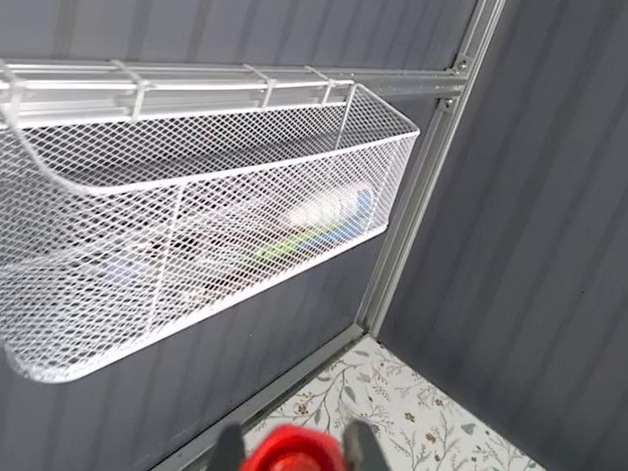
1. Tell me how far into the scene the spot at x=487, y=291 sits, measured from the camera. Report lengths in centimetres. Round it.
98 centimetres
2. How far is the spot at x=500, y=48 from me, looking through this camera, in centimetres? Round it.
87 centimetres
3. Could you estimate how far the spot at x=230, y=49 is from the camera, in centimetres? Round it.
47 centimetres
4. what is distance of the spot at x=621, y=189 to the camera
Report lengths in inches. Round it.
33 inches
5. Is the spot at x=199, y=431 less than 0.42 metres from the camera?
no
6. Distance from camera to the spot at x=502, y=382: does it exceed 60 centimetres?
yes
